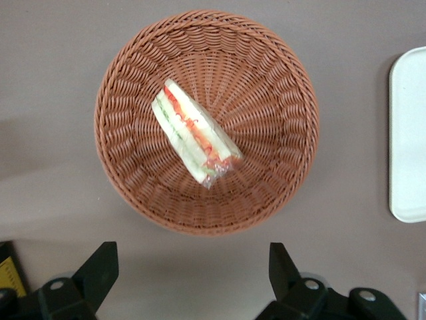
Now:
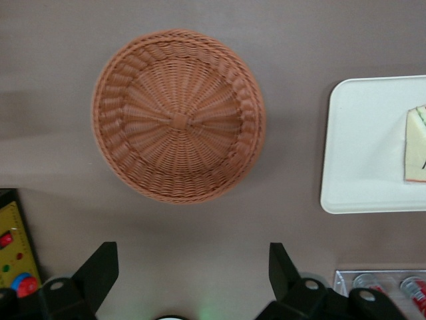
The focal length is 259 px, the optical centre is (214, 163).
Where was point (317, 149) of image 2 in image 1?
[378, 143]
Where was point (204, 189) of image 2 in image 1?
[246, 212]
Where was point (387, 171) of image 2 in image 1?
out of view
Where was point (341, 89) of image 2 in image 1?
[403, 63]
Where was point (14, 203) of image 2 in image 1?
[9, 259]
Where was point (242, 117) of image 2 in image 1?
[284, 115]
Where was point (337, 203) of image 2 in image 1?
[410, 208]
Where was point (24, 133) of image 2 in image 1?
[15, 171]
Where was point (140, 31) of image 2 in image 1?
[144, 26]
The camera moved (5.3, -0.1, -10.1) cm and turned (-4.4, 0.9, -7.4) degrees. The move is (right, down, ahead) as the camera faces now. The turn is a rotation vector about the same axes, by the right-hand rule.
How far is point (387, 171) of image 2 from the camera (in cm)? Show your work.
Same point in image 1: out of view, so can't triangulate
Estimated depth ~ 50.5 cm
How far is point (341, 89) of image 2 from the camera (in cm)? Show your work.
Same point in image 1: (403, 63)
Lens distortion: small
Corrected for the turn = (403, 63) rotated by (4.4, -0.9, 7.4) degrees = (415, 67)
Parallax in x = 415 - 341 = 74 px
Pixels from centre = 415 - 214 = 201 px
Depth = (focal length * move right - pixels from centre * move ahead) / parallax = (259 * 5.3 - 201 * (-10.1)) / 74 = (1372.7 - (-2030.1)) / 74 = 3402.8 / 74 = 46.0 cm
